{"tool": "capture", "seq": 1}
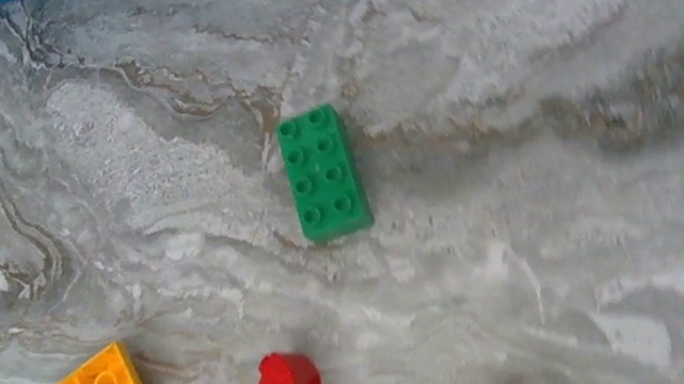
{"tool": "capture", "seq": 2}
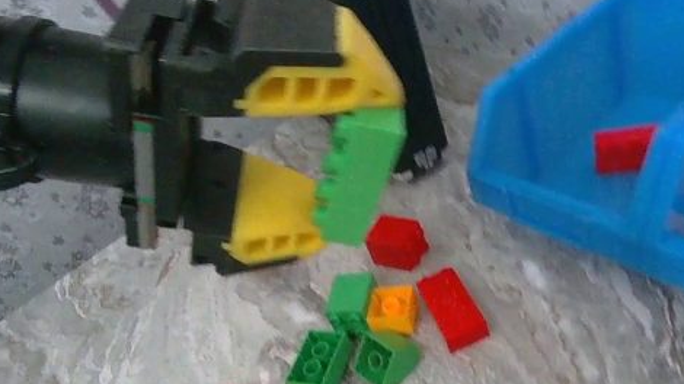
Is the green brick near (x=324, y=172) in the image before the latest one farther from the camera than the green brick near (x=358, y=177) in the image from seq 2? Yes
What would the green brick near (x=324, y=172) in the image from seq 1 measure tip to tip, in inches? 2.6
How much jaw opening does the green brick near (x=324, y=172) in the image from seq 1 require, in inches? 1.3
